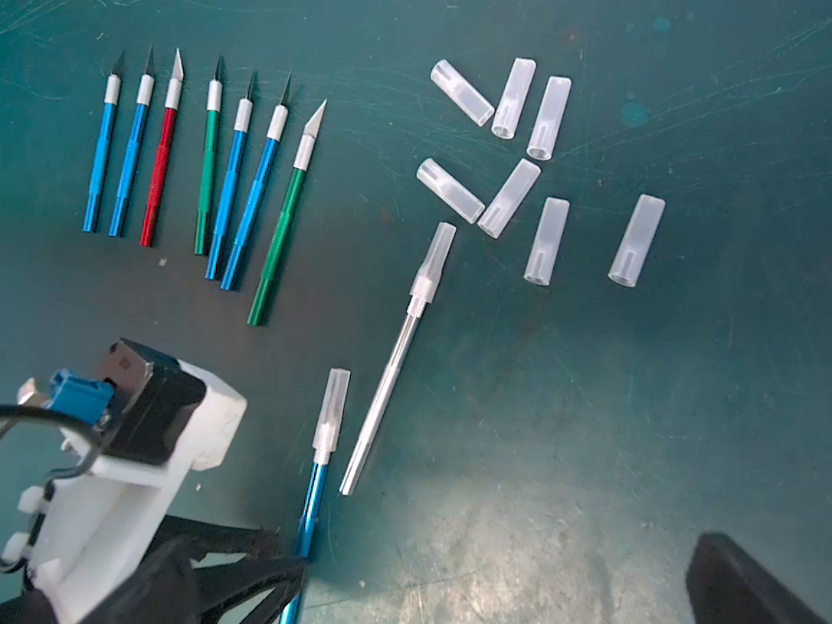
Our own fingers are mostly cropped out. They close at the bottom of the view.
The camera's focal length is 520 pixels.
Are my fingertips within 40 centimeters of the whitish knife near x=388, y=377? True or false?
true
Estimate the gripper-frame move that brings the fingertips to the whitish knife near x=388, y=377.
2.5 centimeters left, 7.8 centimeters down, 16.5 centimeters forward
